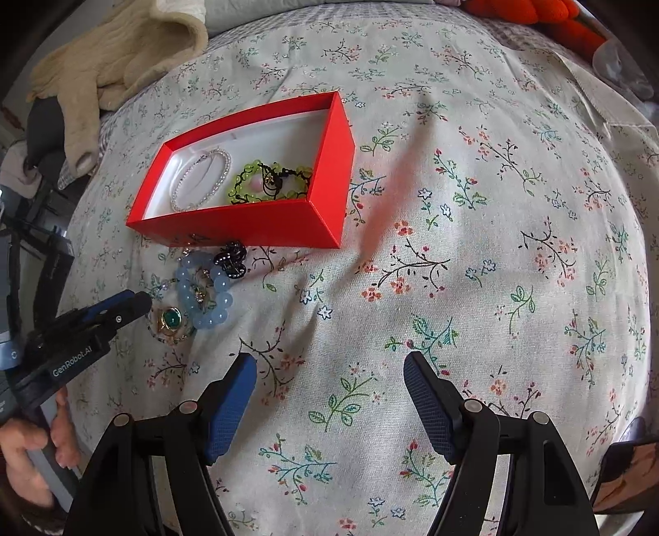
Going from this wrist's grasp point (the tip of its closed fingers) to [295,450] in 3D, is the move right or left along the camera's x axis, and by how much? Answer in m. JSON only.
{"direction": "left", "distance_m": 0.022}

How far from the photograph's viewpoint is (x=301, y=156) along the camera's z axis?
0.467 ft

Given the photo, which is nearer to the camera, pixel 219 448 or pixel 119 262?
pixel 219 448

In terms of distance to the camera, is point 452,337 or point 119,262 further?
point 119,262

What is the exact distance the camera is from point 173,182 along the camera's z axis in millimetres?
189

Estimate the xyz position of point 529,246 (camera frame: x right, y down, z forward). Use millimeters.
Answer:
(139, -31, 136)

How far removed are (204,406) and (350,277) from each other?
11.0 centimetres

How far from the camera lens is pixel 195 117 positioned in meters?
0.290

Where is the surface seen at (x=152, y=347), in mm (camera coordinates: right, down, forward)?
(-164, 53, 187)

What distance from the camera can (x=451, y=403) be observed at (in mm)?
73

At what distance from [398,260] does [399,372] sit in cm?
6.7

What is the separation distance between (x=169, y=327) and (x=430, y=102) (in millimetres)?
314

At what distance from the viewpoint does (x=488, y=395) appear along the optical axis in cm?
12.2

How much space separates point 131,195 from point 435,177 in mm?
371

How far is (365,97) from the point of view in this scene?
0.197 meters

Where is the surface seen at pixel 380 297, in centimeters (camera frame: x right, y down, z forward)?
(3.1, 0.5, 15.4)

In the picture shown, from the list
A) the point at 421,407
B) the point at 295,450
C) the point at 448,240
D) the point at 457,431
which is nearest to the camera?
the point at 457,431

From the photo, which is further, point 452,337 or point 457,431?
point 452,337

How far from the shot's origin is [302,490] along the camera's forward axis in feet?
0.411

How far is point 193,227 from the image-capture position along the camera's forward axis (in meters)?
0.156

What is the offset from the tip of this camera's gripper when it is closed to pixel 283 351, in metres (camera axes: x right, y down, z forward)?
(-0.031, 0.003, 0.028)

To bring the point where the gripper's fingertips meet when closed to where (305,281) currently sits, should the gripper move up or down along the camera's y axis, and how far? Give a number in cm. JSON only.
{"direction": "up", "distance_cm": 4.2}

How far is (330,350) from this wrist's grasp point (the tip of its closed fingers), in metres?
0.021

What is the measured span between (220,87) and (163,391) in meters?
0.445

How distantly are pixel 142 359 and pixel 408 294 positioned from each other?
236 mm

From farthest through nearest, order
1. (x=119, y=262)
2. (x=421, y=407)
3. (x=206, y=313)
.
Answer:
(x=119, y=262)
(x=206, y=313)
(x=421, y=407)

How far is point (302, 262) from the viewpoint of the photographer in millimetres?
161
